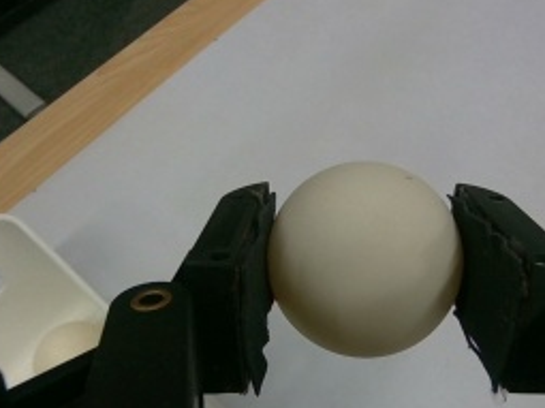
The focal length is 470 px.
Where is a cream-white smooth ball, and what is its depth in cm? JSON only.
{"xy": [364, 242], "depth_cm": 8.6}
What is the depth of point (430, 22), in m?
0.405
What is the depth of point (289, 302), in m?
0.091
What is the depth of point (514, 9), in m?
0.403
